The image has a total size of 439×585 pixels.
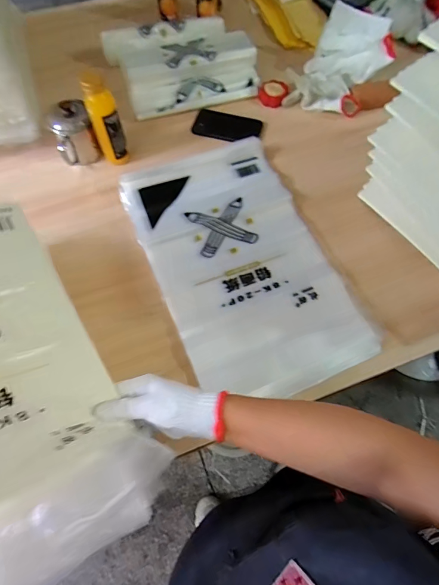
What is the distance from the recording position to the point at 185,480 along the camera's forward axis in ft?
3.945

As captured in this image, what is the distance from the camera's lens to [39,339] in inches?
16.83

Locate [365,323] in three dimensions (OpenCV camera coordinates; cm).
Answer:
(23.8, 5.0, 58.5)

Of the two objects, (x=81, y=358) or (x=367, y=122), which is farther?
(x=367, y=122)

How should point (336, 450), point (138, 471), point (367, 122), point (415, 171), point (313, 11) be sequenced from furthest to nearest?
point (313, 11) → point (367, 122) → point (415, 171) → point (138, 471) → point (336, 450)

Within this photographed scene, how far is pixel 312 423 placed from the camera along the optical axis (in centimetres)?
37.5

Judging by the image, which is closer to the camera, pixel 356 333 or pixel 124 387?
pixel 124 387

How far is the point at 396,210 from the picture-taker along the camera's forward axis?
2.038 ft

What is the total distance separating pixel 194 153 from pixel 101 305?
0.366m

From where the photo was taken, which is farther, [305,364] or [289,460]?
[305,364]

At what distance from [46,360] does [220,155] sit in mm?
516

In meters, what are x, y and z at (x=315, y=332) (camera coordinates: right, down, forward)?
(0.158, 0.065, 0.589)

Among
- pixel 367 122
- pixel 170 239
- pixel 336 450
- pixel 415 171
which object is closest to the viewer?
pixel 336 450

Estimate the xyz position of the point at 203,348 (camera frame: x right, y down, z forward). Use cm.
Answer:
(-2.6, 9.3, 59.7)

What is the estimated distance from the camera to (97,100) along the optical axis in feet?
2.059

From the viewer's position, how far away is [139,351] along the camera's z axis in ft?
1.846

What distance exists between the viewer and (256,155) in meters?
0.728

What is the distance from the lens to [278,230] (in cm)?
66.0

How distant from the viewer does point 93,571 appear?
1086 millimetres

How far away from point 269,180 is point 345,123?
23.0 centimetres

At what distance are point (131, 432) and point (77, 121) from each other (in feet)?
1.922

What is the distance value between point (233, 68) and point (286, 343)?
607 millimetres

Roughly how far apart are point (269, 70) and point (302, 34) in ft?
0.433
